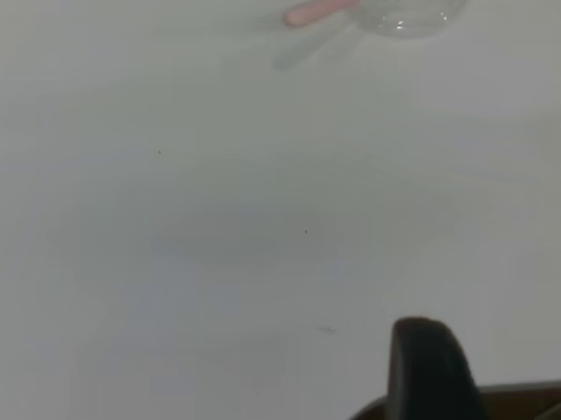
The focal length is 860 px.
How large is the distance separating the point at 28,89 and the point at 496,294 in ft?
1.001

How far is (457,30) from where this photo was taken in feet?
1.828

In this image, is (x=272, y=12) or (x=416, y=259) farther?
(x=272, y=12)

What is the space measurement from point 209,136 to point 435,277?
157 mm

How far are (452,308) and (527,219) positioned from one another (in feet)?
0.235

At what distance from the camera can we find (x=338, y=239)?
0.499 m

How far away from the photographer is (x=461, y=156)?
0.522m

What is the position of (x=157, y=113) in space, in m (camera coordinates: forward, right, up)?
(0.528, -0.076, 0.059)

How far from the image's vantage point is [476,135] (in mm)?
528

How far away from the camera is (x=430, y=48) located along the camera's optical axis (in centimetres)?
55.2

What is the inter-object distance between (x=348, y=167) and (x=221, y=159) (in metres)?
0.076

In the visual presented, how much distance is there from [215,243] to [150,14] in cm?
16.5

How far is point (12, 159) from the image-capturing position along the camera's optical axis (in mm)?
514

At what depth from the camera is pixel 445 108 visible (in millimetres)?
535

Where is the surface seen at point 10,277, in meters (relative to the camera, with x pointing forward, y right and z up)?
(0.485, -0.152, -0.038)

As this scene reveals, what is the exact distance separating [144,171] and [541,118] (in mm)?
243

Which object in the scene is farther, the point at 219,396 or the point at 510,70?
the point at 510,70

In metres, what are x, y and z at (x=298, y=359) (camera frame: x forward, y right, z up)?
(0.472, 0.010, -0.081)

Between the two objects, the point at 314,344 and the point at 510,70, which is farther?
the point at 510,70

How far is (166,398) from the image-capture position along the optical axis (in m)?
0.462

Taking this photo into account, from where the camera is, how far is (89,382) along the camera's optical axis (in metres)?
0.464
